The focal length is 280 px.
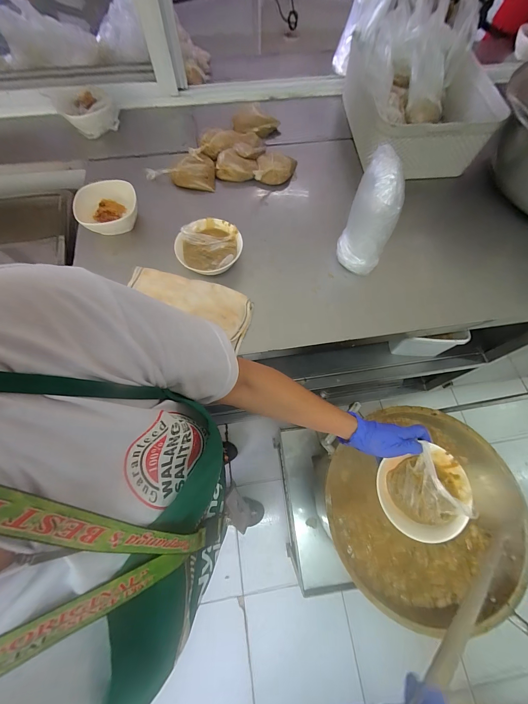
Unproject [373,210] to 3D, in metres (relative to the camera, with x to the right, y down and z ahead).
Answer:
(0.184, -0.239, 0.468)

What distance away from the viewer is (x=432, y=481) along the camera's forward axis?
0.43 m

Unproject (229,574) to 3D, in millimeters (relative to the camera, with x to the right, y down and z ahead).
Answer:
(-142, 911, 1135)

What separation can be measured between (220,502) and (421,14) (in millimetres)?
1142

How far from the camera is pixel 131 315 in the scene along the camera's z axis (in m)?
0.21

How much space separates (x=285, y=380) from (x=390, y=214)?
12.56 inches

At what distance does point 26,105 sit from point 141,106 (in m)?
0.29

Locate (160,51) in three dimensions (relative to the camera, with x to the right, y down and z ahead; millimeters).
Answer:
(-283, -819, 756)

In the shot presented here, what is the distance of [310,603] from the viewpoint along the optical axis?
115.9 cm

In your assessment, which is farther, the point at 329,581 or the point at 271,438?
the point at 271,438

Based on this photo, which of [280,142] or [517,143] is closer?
[517,143]

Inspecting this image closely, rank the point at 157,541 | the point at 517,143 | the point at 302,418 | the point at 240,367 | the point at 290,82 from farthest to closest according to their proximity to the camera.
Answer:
the point at 290,82 > the point at 517,143 > the point at 302,418 > the point at 240,367 > the point at 157,541

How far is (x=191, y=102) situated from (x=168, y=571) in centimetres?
112.0

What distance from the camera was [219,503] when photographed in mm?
365

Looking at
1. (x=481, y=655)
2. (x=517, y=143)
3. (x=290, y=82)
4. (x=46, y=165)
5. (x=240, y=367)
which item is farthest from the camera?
(x=481, y=655)

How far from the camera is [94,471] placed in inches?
7.10

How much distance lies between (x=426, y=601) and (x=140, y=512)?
0.69m

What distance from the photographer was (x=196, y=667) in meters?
1.07

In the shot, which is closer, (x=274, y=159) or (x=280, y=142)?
(x=274, y=159)

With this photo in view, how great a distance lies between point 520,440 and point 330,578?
1.28 meters

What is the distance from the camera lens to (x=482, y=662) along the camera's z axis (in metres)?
1.09

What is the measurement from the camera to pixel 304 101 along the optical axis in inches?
33.28

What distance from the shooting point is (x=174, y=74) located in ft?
2.63
